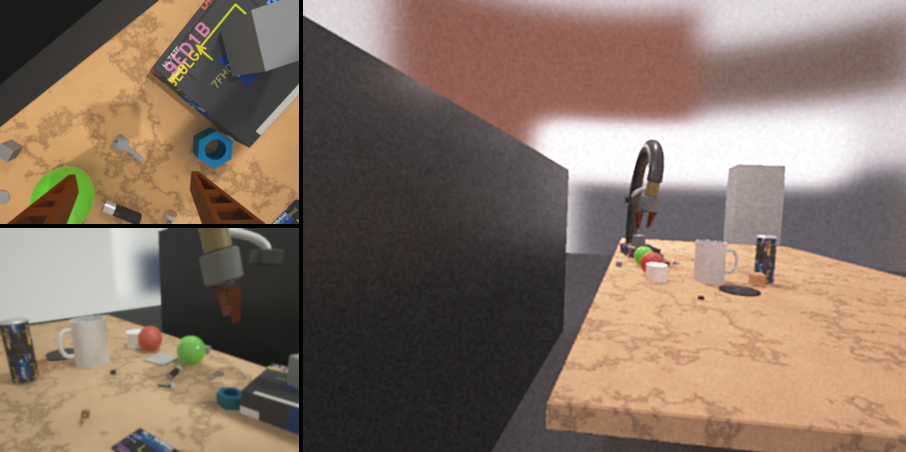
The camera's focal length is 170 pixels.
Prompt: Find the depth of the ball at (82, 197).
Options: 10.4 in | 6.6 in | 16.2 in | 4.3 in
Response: 6.6 in

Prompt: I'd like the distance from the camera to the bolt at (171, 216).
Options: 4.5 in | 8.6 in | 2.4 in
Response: 8.6 in

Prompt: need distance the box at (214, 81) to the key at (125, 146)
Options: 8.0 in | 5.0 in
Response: 5.0 in

